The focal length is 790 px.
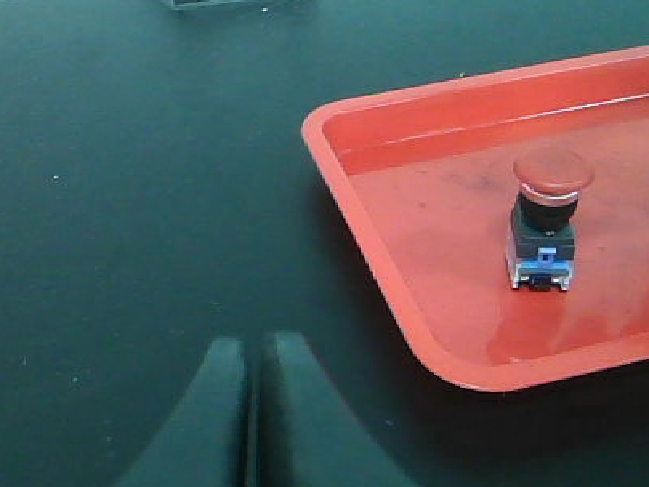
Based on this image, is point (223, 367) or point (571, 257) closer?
point (223, 367)

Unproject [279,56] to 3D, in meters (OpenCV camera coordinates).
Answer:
(-0.038, -0.161, 0.672)

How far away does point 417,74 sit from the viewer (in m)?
0.64

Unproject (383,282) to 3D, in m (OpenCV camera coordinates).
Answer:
(0.030, 0.020, 0.411)

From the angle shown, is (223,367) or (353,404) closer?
(223,367)

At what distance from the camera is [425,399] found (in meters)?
0.40

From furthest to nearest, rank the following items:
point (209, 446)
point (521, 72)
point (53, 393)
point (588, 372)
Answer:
point (521, 72)
point (53, 393)
point (588, 372)
point (209, 446)

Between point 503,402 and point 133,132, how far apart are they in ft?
1.11

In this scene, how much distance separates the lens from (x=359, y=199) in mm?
512

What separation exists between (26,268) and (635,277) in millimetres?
350

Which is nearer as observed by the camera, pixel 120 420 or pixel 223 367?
pixel 223 367

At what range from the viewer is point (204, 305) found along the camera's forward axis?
17.55 inches

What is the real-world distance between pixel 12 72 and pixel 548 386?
506 millimetres

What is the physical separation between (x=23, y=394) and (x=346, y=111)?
0.28 metres

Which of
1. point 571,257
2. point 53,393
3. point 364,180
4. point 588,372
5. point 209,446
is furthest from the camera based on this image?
point 364,180

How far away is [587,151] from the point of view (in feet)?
1.79

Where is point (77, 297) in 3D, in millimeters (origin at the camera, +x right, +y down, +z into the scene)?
(-143, 32, 452)

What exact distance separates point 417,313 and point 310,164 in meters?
0.18

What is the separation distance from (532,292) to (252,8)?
16.95 inches

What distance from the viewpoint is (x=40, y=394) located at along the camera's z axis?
399 mm

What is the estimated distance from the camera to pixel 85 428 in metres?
0.39

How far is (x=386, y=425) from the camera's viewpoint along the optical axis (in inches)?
15.17

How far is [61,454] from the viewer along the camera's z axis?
0.37 metres
